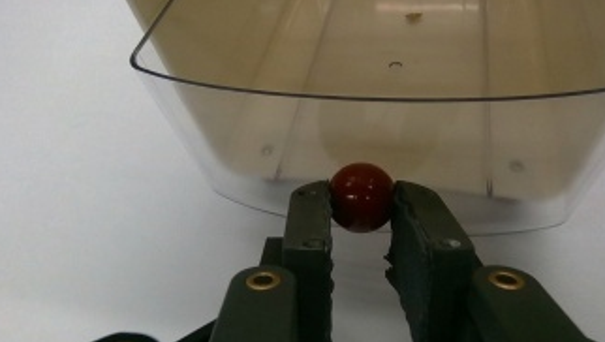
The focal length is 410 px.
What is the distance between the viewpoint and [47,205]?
20.0 centimetres

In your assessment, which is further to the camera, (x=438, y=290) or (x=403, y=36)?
(x=403, y=36)

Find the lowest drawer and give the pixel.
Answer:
[401,108]

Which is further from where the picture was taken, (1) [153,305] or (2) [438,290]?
(1) [153,305]

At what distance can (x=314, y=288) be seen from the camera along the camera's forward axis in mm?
76

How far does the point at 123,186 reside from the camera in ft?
0.650

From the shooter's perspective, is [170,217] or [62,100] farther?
[62,100]

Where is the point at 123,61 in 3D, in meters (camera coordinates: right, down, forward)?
(-0.111, -0.068, 0.263)

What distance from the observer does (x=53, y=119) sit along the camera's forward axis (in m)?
0.240

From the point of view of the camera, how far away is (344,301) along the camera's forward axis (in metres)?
0.144

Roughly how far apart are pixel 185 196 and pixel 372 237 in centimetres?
8.7

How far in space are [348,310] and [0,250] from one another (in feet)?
0.523

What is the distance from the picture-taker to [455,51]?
0.211m

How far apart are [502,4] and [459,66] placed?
0.187 feet

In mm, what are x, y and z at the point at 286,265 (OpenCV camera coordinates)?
(-3, 18, 76)

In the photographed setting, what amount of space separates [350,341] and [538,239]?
7.8 cm

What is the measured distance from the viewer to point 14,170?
0.723 ft

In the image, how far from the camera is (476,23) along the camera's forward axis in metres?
0.221
